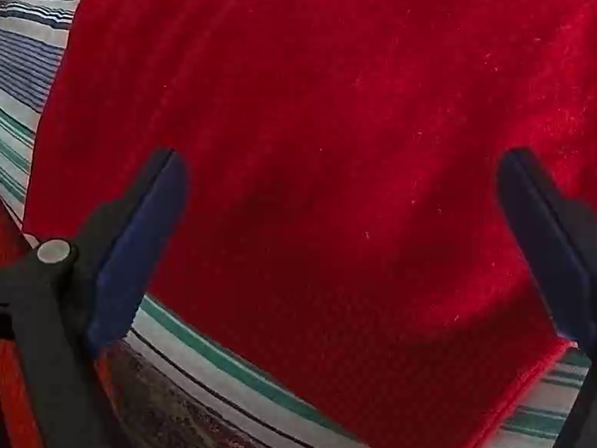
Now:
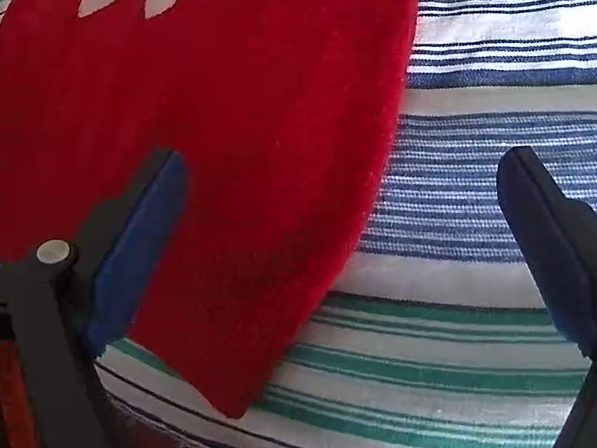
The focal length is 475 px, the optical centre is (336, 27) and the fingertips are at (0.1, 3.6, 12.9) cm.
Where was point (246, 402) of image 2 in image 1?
out of view
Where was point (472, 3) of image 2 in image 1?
out of view
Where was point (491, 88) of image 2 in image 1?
out of view
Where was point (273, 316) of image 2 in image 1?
[484, 371]
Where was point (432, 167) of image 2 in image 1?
out of view
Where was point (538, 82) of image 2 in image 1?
out of view
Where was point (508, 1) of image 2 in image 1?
out of view
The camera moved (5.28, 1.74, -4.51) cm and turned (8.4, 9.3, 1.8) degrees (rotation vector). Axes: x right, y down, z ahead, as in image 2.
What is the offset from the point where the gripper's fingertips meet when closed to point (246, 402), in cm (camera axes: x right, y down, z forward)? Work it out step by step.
Same point in image 1: out of view, so can't triangulate
Estimated depth ≈ 12.8 cm
Right of the camera ≈ -3.2 cm
Down from the camera ≈ 13.4 cm
From the fingertips = (right, down, depth) - fingertips = (-3.2, 13.4, 12.8) - (0.1, 3.6, 12.9) = (-3.3, 9.8, -0.1) cm
Between the fingers? no
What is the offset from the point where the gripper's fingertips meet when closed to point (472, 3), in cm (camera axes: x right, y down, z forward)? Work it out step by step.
Same point in image 1: out of view, so can't triangulate
Estimated depth ≈ 19.3 cm
Right of the camera ≈ 5.7 cm
Down from the camera ≈ -1.0 cm
From the fingertips = (right, down, depth) - fingertips = (5.7, -1.0, 19.3) - (0.1, 3.6, 12.9) = (5.6, -4.6, 6.4) cm
Between the fingers? no
